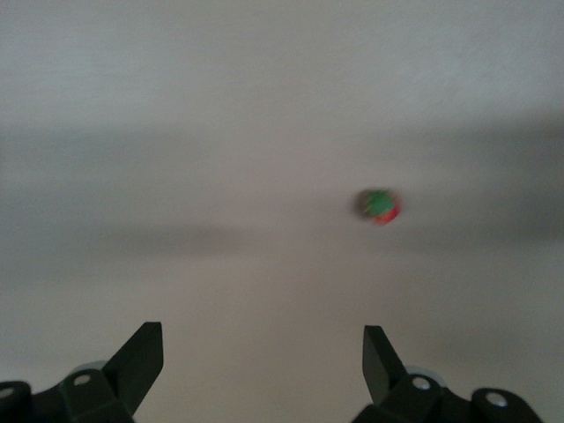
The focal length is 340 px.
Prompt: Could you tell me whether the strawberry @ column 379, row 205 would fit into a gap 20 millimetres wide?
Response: No.

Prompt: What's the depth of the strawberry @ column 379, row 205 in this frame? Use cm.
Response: 31.7 centimetres.

